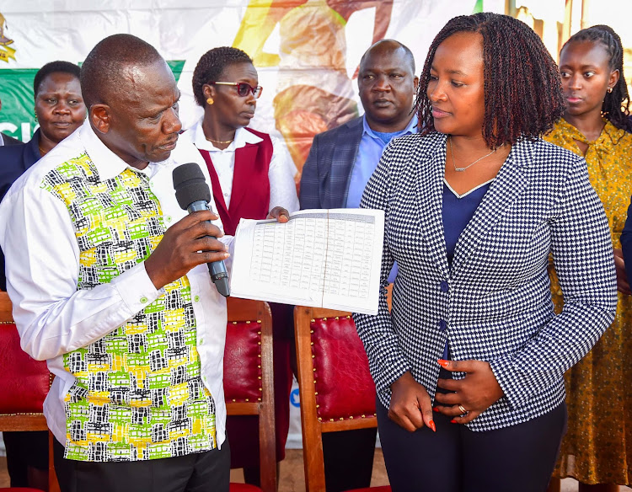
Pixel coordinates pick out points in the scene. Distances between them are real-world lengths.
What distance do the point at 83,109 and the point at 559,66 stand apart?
213 cm

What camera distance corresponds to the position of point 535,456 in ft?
4.93

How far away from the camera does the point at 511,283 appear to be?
1497 mm

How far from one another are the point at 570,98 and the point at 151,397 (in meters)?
1.86

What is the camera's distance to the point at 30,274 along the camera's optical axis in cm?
136

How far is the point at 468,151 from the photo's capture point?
1595 mm

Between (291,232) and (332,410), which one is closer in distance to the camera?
(291,232)

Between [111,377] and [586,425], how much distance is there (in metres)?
1.74

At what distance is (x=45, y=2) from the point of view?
361 cm

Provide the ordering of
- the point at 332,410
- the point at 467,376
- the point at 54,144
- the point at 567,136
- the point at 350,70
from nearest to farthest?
the point at 467,376, the point at 332,410, the point at 567,136, the point at 54,144, the point at 350,70

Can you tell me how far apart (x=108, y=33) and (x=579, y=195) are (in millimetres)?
3011

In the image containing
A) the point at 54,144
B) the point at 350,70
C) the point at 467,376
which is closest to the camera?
the point at 467,376

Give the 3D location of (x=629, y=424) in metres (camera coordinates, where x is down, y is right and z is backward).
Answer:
(0.64, 1.13, -2.32)

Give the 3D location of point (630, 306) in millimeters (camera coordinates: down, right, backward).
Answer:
(215, 1125, -2299)

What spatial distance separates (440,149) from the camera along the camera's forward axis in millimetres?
1615

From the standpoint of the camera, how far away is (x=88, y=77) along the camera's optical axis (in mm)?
1527

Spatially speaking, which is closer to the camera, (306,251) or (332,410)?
(306,251)

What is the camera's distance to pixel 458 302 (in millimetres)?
1491

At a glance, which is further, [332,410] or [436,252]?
[332,410]

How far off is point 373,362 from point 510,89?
0.74 m

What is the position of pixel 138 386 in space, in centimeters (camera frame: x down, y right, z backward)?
(32, -40, -146)

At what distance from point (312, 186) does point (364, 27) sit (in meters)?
1.10

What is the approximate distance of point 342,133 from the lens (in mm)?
3115
